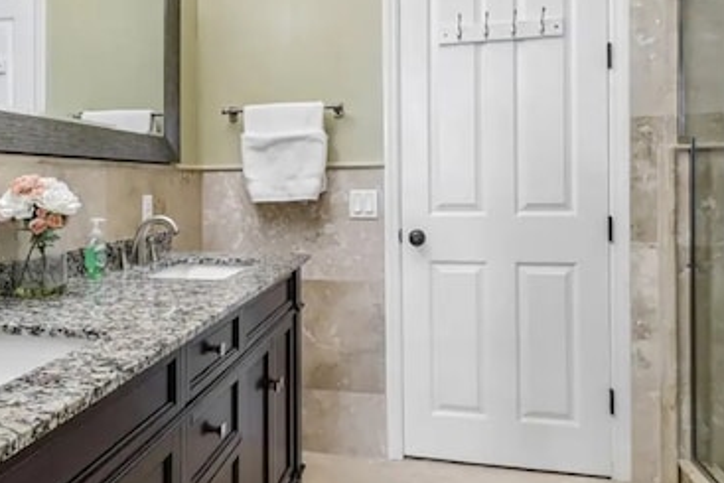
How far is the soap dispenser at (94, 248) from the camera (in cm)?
187.5
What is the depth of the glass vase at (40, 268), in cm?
158.8
